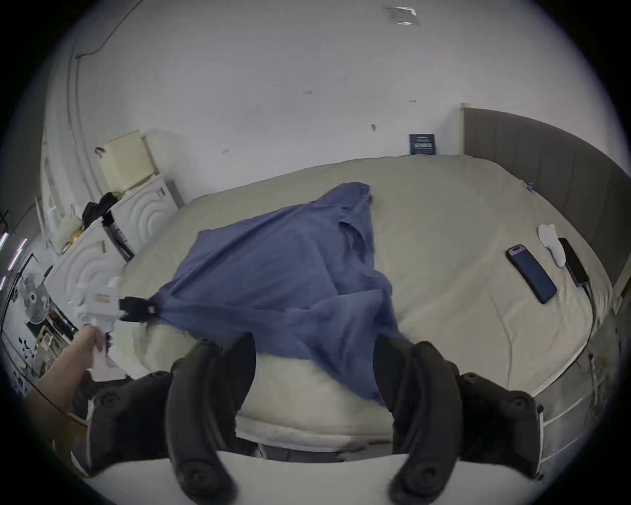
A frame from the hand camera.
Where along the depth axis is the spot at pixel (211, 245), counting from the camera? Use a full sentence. The distance from the camera to the spot at pixel (211, 245) is 52.9 cm.
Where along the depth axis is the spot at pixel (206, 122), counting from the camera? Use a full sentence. The distance from the camera to the spot at pixel (206, 122) is 94.1 cm.
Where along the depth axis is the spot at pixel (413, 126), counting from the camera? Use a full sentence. The distance from the camera to the spot at pixel (413, 126) is 86.5 cm.
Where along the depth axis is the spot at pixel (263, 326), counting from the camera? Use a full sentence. The distance from the camera to the spot at pixel (263, 326) is 23.8 cm.
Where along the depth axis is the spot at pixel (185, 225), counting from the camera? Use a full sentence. The distance from the camera to the spot at pixel (185, 225) is 80.6 cm.
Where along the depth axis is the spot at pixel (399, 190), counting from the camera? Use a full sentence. The distance from the camera to the spot at pixel (399, 190) is 55.3 cm.
